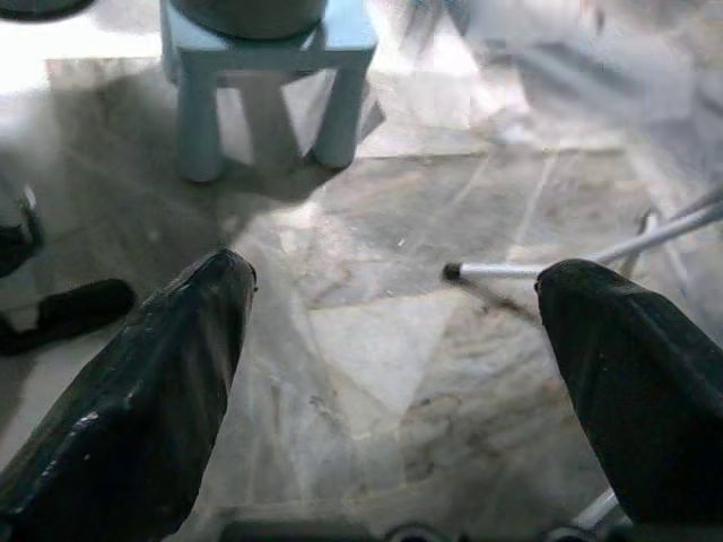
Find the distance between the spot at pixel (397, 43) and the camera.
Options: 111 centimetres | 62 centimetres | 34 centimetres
111 centimetres
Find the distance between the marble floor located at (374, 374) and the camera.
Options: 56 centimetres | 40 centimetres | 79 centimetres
79 centimetres
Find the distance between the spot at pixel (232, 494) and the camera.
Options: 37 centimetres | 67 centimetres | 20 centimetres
67 centimetres
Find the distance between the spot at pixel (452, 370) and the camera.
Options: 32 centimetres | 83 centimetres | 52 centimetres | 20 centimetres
83 centimetres
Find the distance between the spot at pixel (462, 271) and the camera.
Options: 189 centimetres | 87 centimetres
87 centimetres
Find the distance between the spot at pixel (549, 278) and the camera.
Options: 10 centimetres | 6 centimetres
10 centimetres
